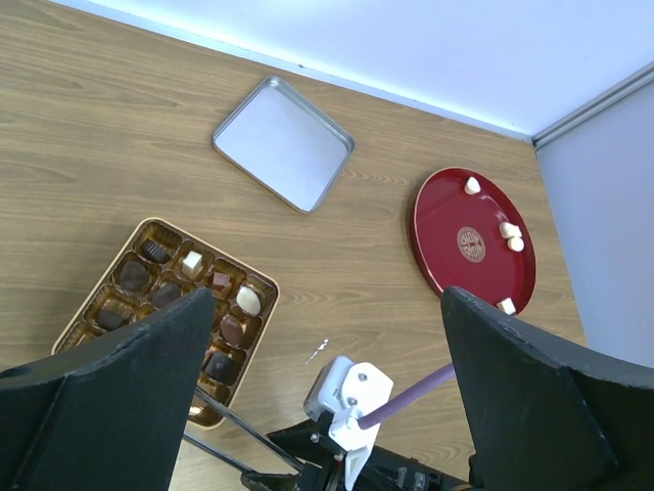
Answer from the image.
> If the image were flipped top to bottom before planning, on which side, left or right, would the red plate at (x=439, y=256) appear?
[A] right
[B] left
A
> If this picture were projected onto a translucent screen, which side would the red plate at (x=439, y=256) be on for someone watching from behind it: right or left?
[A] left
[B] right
A
